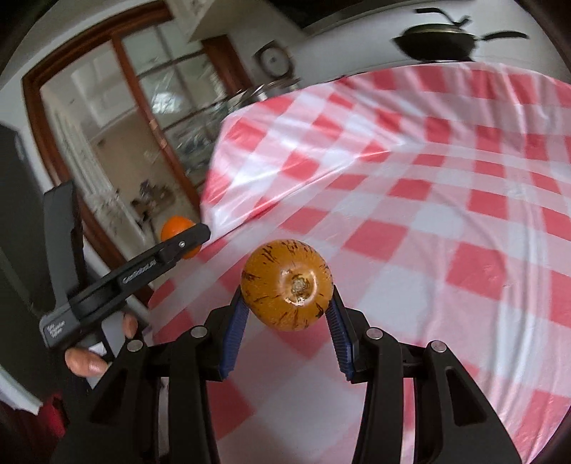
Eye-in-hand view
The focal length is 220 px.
Q: How far are point 100,213 and point 354,195 from each other? (in cm)
A: approx. 215 cm
Q: What's the distance to point 249,241 from the camera position? (in cm)
A: approx. 31 cm
Q: Which sits further from the lens, point 330,253 or point 343,218?
A: point 343,218
Q: Point 334,162 from point 343,218, distance? (in cm)
A: approx. 17 cm
Q: Point 422,223 vs point 354,195, which is nearer the lens?
A: point 422,223
Q: Am I right that point 334,162 is closer to the camera than point 100,213, or not?
A: yes
Q: need distance point 422,223 to point 249,241
(in cm)
A: approx. 23 cm
